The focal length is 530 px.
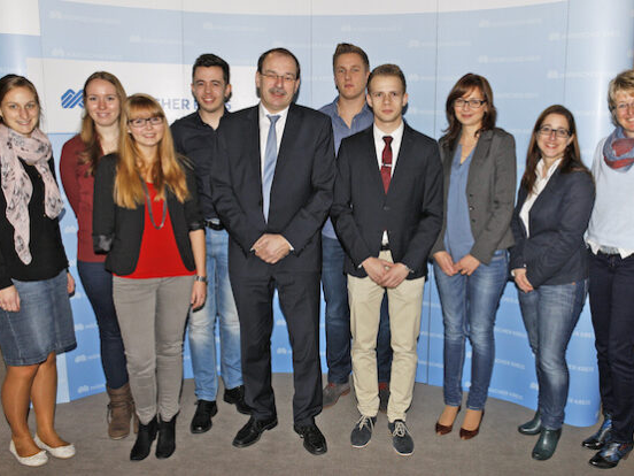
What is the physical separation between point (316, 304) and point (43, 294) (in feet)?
4.73

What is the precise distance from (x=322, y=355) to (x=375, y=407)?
3.91ft

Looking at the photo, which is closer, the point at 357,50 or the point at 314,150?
the point at 314,150

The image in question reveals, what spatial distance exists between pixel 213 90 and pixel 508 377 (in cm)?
279

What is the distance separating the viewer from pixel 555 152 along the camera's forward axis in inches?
112

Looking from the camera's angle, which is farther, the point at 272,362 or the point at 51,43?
the point at 272,362

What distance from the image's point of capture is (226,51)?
156 inches

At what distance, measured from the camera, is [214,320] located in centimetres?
349

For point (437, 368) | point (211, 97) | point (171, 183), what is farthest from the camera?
point (437, 368)

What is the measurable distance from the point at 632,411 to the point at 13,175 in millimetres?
3466

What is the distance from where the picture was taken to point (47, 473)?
2.87 m

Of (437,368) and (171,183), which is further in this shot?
(437,368)

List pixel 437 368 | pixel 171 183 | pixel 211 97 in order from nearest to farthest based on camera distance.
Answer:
pixel 171 183, pixel 211 97, pixel 437 368

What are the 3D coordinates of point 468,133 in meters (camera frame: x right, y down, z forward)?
(0.87, -0.60, 3.06)

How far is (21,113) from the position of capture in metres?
2.72

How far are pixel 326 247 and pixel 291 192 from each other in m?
0.75

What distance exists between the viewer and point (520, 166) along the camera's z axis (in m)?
3.55

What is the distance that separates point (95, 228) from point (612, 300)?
108 inches

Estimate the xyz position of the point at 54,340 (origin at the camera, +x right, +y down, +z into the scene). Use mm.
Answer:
(-1417, 555, 2912)

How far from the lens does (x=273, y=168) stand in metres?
2.94

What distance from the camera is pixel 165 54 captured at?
152 inches

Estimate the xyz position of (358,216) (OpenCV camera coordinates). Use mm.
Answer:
(237, -120, 3005)

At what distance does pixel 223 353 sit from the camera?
11.9 ft
